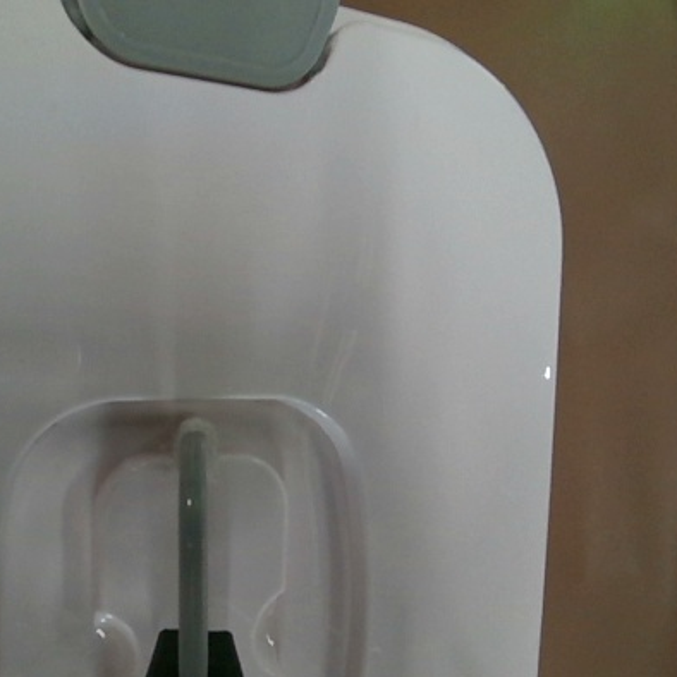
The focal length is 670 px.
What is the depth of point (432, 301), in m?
0.197
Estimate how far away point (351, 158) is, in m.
0.189
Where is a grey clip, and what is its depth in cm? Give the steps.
Location: (198, 33)
Edges: (93, 46), (329, 46)
Span in the image = 329 − 93 = 236 px
Physical span ≈ 6.4 cm
Depth = focal length × physical span ÷ span in the image = 670 × 6.4 ÷ 236 = 18.2 cm
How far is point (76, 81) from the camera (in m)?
0.168
